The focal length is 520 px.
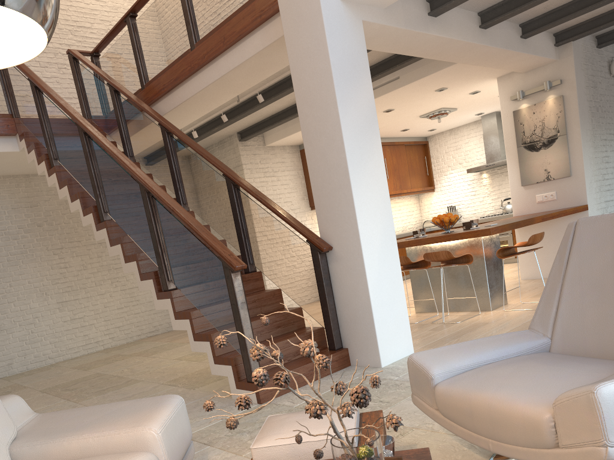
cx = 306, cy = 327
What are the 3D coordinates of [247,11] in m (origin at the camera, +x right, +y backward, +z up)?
(-0.53, -4.63, 2.81)

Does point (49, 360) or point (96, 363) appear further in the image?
point (49, 360)

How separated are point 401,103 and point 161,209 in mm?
4738

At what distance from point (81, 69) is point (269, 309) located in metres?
4.53

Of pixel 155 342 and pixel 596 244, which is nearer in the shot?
pixel 596 244

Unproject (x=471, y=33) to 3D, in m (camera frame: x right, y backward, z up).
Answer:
(1.64, -5.20, 2.92)

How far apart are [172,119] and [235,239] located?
221 cm

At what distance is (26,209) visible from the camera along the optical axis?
7830mm

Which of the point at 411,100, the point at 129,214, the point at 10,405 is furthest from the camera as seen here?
the point at 411,100

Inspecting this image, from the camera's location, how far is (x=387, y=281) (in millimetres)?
4334

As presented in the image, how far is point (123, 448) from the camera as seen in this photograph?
223cm

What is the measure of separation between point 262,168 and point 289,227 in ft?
3.59

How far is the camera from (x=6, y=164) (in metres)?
7.01

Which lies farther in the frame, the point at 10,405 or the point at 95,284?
the point at 95,284

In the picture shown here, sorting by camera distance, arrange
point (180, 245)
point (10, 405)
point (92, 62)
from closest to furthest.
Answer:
1. point (10, 405)
2. point (180, 245)
3. point (92, 62)

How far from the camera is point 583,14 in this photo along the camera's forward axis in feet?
17.9

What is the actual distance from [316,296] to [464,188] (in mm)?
7505

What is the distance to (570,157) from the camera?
6719 mm

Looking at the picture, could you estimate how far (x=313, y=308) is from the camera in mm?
4633

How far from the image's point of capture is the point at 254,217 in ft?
16.2

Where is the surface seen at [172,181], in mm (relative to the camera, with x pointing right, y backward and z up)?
(-1506, -5847, 1630)

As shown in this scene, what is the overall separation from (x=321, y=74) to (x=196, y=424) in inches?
110

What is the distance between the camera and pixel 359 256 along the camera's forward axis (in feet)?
13.7
